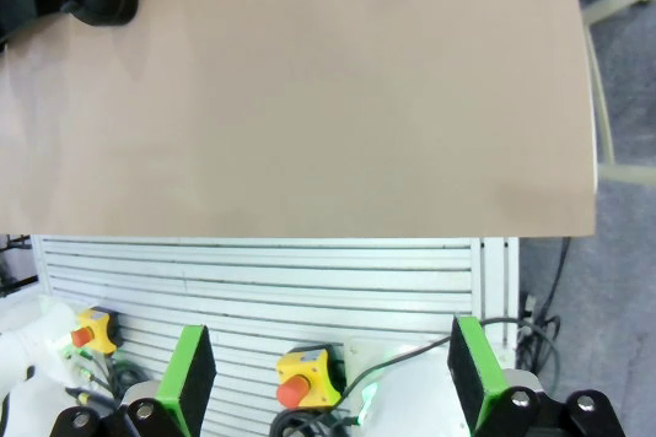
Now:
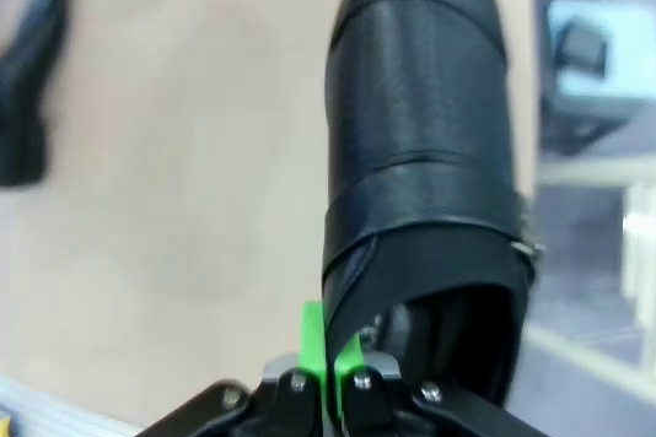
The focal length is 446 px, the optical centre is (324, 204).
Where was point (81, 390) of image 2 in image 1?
[182, 207]
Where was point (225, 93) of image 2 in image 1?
out of view
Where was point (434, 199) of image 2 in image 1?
out of view
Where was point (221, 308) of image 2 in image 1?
[307, 61]
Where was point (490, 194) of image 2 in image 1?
moved
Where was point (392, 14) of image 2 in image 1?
out of view
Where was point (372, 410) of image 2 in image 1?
on the gripper
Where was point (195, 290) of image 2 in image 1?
[282, 52]
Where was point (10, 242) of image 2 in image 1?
[109, 85]
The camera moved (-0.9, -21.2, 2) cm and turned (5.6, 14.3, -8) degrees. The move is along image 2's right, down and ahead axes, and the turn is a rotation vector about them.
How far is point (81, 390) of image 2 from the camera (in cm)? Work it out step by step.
In image 1: (182, 207)
Lens distortion: too large to triangulate
Depth ~ 46.4 cm
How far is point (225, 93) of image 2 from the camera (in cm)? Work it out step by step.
In image 1: out of view, so can't triangulate
Depth ~ 39.7 cm
